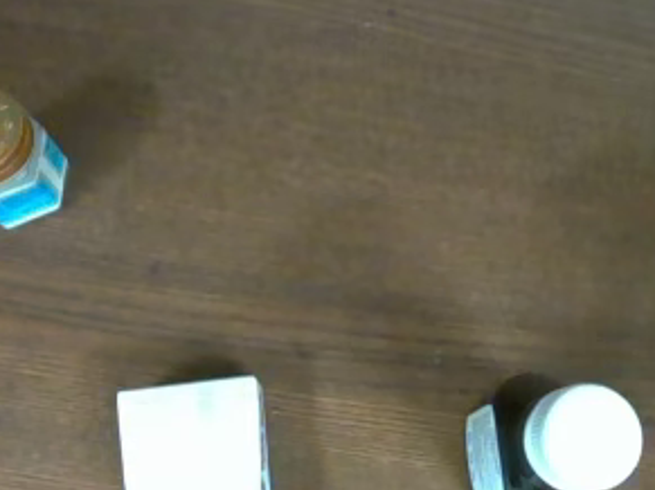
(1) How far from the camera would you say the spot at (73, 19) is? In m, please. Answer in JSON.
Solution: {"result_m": 0.369}
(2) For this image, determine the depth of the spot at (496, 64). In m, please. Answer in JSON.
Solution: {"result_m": 0.360}
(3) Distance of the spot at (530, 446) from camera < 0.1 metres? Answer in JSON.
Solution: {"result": false}
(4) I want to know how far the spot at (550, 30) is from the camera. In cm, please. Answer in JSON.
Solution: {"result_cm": 36.7}
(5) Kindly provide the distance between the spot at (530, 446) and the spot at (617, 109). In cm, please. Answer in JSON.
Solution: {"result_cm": 21.4}
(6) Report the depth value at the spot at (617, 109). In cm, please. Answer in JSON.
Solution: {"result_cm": 35.1}
